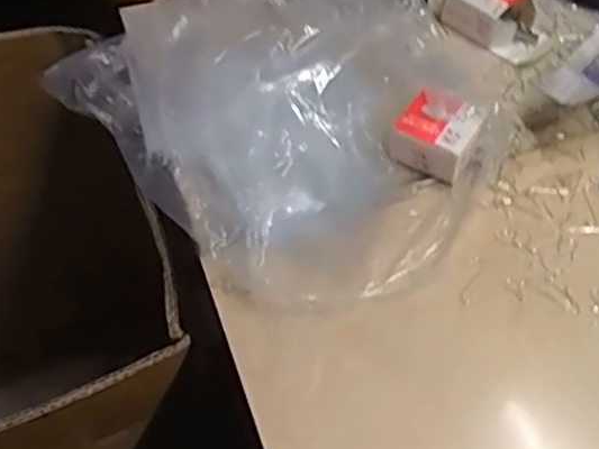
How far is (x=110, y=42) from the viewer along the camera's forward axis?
569 mm

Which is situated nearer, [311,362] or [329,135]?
[311,362]

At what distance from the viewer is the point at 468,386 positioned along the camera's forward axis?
1.337 ft

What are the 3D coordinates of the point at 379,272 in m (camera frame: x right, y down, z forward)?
(0.051, 0.030, 0.447)

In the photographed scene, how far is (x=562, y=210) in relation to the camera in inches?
18.99

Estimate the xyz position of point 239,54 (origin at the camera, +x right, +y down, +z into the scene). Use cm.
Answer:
(-3.9, -11.8, 51.6)

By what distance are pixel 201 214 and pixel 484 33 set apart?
0.283 meters

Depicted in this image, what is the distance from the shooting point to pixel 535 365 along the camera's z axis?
1.355 ft

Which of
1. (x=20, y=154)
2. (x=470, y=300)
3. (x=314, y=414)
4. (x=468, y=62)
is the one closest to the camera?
(x=314, y=414)

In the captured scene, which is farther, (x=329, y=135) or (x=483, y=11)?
(x=483, y=11)

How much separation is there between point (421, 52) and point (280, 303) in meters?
0.204

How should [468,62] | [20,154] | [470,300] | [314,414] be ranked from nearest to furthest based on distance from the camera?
[314,414]
[470,300]
[468,62]
[20,154]

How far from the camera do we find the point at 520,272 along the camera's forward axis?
1.483 ft

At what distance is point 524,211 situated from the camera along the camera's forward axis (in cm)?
48.2

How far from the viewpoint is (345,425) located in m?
0.397

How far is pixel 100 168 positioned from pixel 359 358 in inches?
15.83

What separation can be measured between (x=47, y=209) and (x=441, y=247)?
0.460m

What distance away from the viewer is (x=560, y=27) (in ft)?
1.967

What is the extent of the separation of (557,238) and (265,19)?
0.869 feet

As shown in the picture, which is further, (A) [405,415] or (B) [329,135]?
(B) [329,135]

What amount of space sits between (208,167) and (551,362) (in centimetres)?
26.0

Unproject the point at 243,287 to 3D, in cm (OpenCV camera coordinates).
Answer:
(-3.3, 4.0, 44.8)

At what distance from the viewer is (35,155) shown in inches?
27.21
